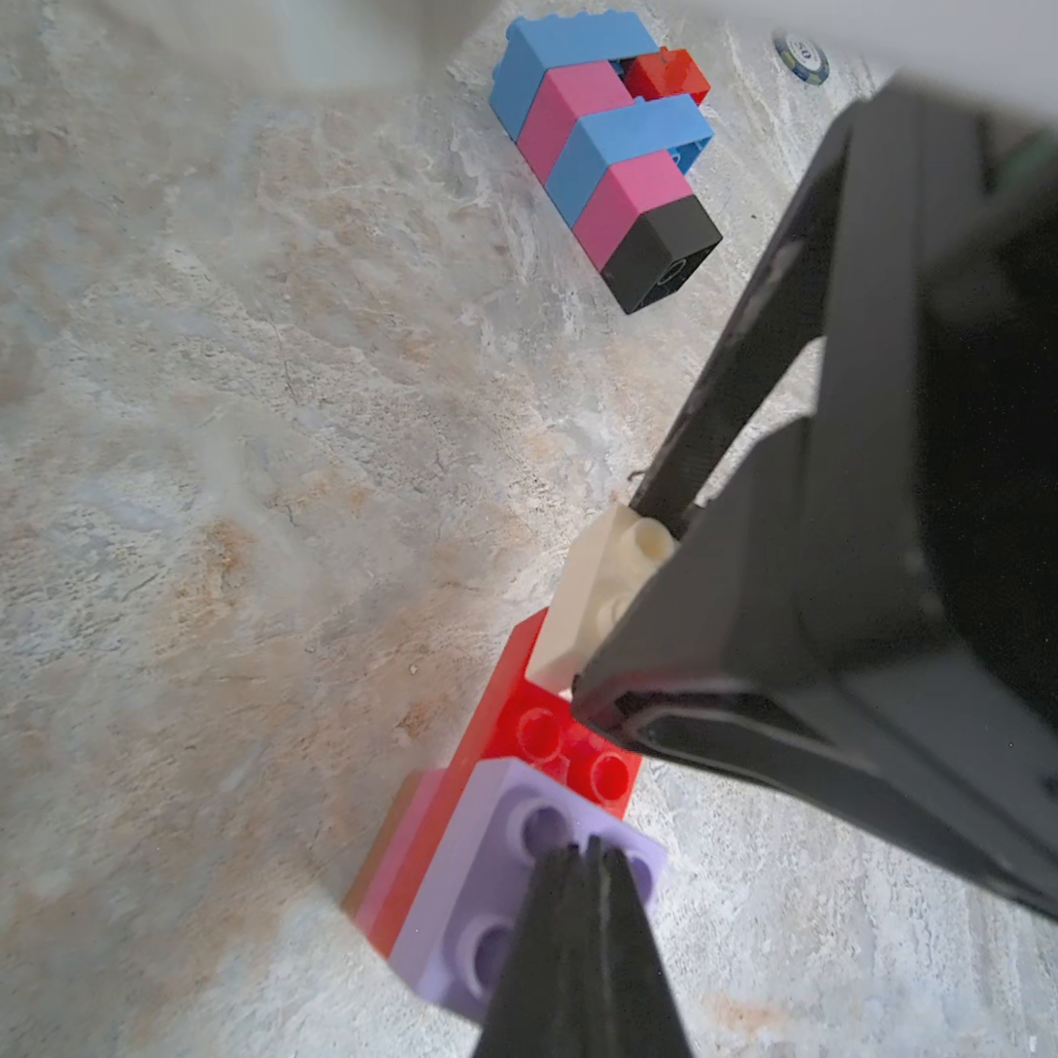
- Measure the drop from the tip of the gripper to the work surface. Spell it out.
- Seventy-two millimetres
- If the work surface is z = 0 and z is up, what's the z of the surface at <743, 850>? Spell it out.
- Zero millimetres
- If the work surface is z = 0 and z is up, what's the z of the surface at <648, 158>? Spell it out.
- Twenty-four millimetres
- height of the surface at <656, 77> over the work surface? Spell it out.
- Twenty-three millimetres
